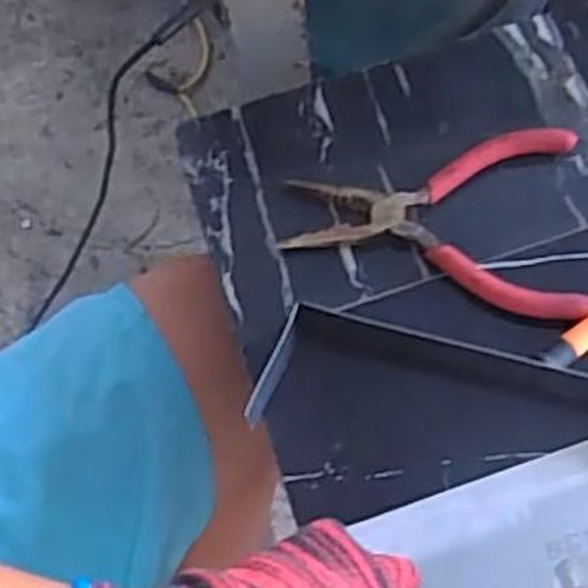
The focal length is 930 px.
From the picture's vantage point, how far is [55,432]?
0.480m

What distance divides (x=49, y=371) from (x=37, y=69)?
82.9cm

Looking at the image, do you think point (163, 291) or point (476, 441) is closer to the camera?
point (476, 441)

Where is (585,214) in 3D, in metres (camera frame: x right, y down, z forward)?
(0.145, -0.039, 0.447)

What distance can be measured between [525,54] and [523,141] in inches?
2.46

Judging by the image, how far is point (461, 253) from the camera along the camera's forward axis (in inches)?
17.05

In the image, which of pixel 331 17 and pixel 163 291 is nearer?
pixel 163 291

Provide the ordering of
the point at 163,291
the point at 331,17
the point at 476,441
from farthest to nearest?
the point at 331,17, the point at 163,291, the point at 476,441

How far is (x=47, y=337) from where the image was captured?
515mm

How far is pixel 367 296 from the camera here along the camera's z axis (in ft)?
1.437

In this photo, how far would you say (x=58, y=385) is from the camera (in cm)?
49.2

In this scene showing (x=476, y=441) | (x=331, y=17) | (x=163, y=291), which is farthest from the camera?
(x=331, y=17)

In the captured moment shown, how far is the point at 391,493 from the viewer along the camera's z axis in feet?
1.314

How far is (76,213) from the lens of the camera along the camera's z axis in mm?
1134

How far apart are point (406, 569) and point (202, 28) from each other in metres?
0.967

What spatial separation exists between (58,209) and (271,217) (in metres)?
0.735

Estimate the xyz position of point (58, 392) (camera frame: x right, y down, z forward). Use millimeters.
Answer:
(-119, 50, 490)

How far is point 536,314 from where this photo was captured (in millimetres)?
422

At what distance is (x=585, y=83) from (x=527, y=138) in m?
0.054

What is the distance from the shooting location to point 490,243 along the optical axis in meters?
0.443

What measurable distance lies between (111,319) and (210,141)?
0.112 metres

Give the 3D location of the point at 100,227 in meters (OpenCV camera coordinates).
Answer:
(-0.227, -0.080, 1.134)
